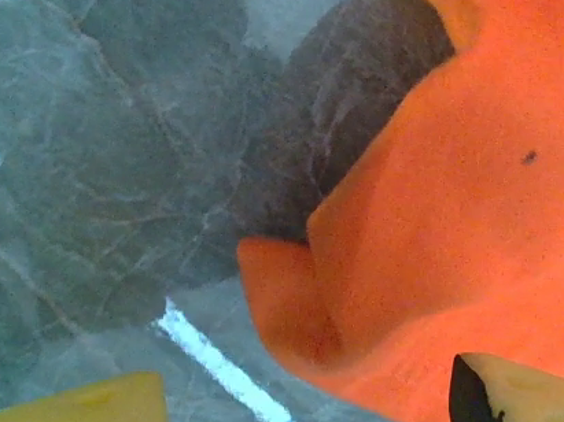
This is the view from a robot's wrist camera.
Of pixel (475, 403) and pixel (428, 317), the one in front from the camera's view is pixel (475, 403).
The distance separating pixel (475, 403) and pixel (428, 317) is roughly 3.3 centimeters.
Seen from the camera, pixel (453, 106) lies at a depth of 10.3 centimeters.
